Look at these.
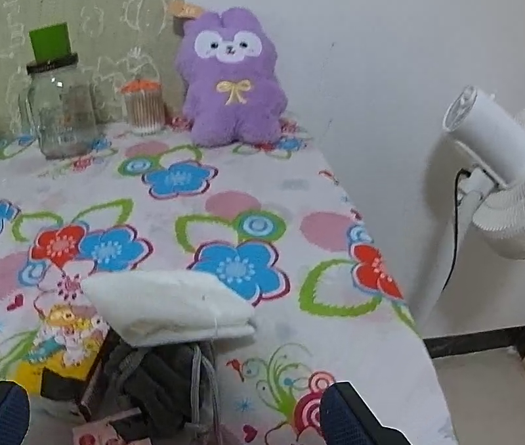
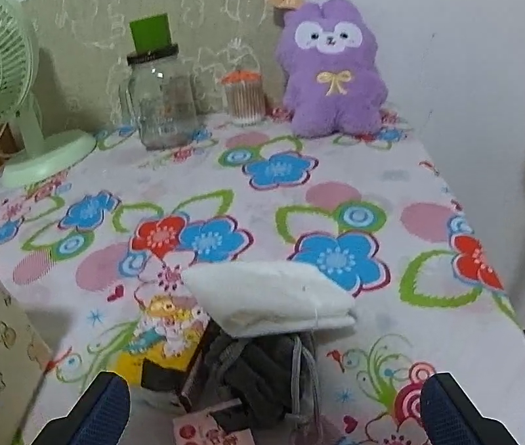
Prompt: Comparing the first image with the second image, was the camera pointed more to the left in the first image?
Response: no

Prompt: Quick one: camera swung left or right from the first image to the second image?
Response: left

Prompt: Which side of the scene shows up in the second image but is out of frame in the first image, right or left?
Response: left

